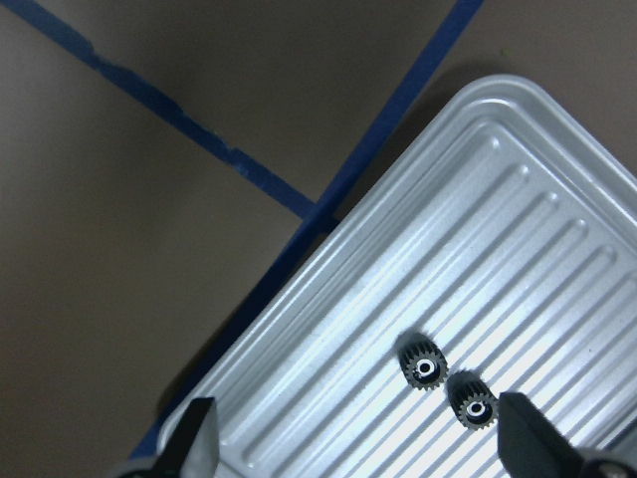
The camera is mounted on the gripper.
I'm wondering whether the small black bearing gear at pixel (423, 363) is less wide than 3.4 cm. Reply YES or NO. YES
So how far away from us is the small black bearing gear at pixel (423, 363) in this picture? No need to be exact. 23 cm
